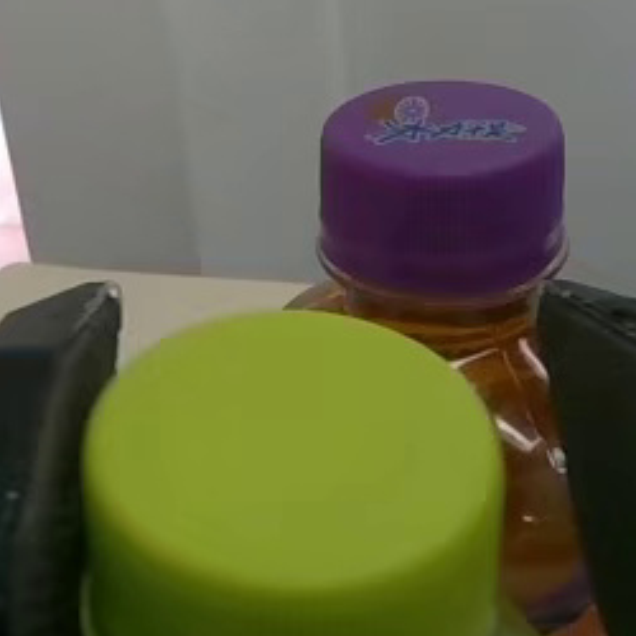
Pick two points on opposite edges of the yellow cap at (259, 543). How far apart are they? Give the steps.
Physical size ≈ 2.8 cm
Edge pixels: (90, 543), (497, 543)
Size in the image = 497 - 90 = 407 px
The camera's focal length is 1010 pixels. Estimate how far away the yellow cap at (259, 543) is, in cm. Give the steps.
Distance from the camera = focal length · physical size / size in the image = 1010 · 2.8 / 407 = 6.9 cm
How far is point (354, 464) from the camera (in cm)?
7.1
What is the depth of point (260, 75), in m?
0.87
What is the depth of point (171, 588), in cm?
6.6
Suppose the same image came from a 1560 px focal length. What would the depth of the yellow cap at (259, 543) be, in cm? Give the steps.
Distance from the camera = focal length · physical size / size in the image = 1560 · 2.8 / 407 = 10.7 cm
